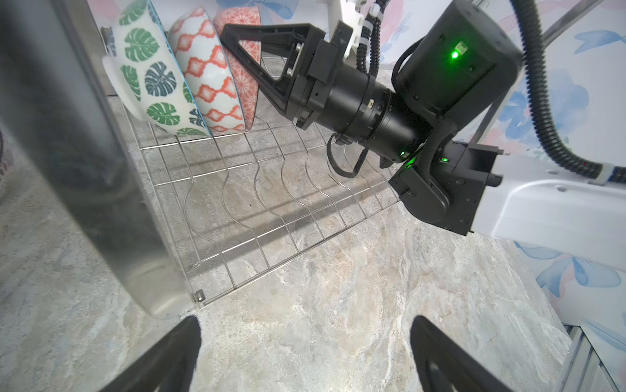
Query: Camera-wise, the green-leaf bowl at (148, 74) or the coral bowl at (244, 78), which is closer?
Result: The green-leaf bowl.
Query: Compute the depth of the red lattice bowl at (207, 78) in camera coordinates.
Result: Around 0.196 m.
Query: Which is nearer to the camera, would you say: the spot at pixel (368, 210) or the spot at pixel (141, 266)?
Result: The spot at pixel (141, 266).
Query: From where this photo was taken, how far away is the spot at pixel (460, 277)?
Result: Around 0.404 m.
